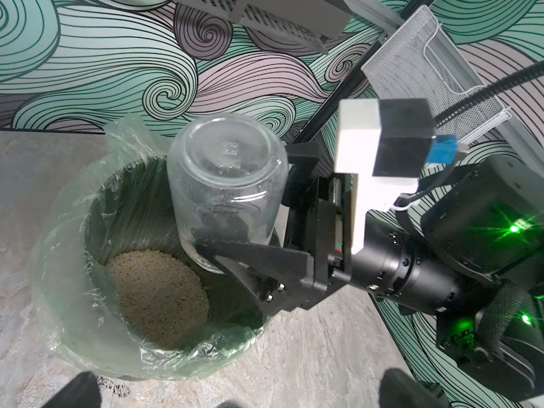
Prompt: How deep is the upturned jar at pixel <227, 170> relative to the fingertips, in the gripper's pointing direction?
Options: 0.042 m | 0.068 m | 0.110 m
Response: 0.110 m

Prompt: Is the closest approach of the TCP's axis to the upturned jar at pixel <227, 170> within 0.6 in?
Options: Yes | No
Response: No

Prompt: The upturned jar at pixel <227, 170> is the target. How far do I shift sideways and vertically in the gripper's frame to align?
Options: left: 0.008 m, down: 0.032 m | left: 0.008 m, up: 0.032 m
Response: left: 0.008 m, up: 0.032 m

